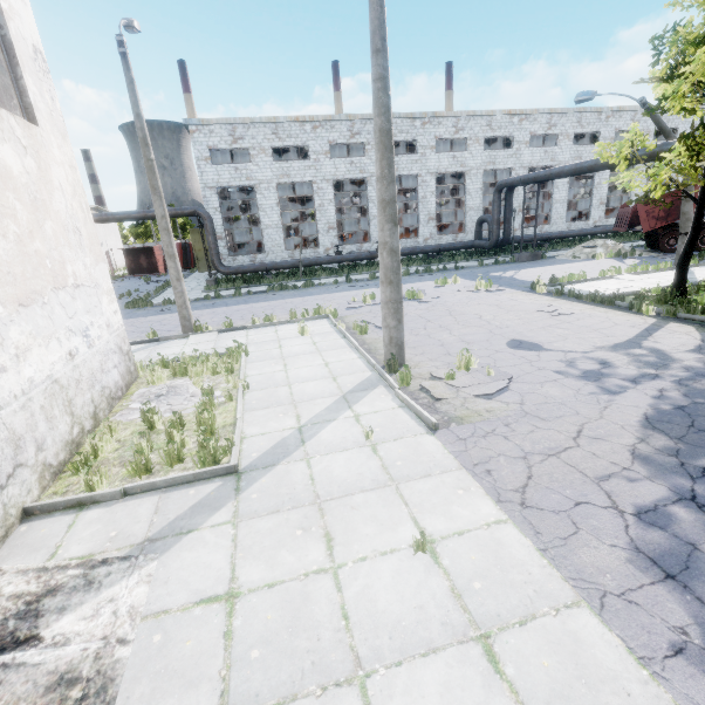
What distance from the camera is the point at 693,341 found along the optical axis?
8.79 metres

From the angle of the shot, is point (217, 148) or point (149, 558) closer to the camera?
point (149, 558)

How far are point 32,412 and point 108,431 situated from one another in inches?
59.3

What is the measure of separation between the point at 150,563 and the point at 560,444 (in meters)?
5.40

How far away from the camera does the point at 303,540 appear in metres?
4.08

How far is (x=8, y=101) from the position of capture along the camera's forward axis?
7369 mm

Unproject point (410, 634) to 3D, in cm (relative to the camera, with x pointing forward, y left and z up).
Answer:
(305, -48, -232)

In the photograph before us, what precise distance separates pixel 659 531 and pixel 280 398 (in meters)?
6.08

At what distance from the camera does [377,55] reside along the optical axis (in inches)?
272

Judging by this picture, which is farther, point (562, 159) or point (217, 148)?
point (562, 159)

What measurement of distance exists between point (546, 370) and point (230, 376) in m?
6.92

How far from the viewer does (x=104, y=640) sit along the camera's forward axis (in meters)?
3.15

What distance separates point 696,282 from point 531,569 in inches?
640

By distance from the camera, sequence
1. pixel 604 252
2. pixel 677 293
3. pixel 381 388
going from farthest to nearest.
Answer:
pixel 604 252 → pixel 677 293 → pixel 381 388

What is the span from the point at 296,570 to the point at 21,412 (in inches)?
174

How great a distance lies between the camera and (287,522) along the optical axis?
4347mm

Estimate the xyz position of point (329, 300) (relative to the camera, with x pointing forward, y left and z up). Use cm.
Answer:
(1785, 109, 248)

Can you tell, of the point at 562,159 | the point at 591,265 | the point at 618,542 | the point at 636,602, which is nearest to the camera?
the point at 636,602

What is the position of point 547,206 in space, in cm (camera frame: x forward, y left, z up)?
(5487, -2825, 2114)

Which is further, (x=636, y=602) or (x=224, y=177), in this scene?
(x=224, y=177)

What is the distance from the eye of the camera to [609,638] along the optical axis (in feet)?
9.51

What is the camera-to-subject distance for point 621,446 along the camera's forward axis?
5.20 m

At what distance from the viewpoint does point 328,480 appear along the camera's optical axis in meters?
5.02
